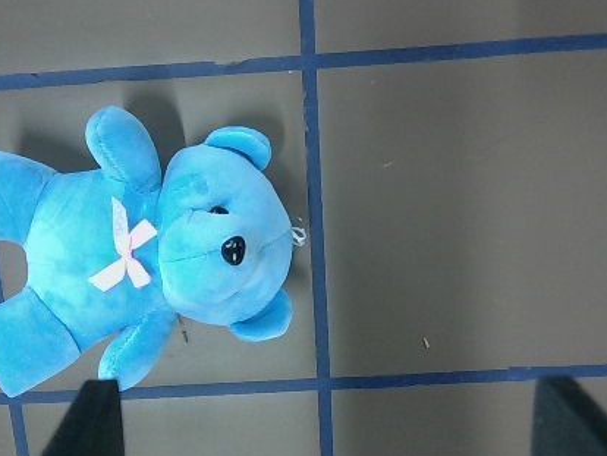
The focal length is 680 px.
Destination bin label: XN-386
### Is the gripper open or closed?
The gripper is open.

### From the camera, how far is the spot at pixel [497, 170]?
About 18.8 in

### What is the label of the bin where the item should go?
The item should go in the bin labelled XN-386.

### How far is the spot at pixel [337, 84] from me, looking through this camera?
About 18.3 in

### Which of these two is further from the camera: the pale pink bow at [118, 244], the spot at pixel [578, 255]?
The spot at pixel [578, 255]

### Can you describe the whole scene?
A bright blue plush bear lies on its back on the left side of a grey surface, with its head pointing toward the right. Blue lines divide the surface into large squares, and a few tiny bits of debris are scattered on it. Two dark, blurry gripper tips show at the bottom left and bottom right.

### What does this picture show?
A blue teddy bear with a pale bow lies on a grey surface marked with a grid of blue lines, with dark gripper tips at the bottom corners.

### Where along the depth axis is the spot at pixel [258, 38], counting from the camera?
About 18.0 in

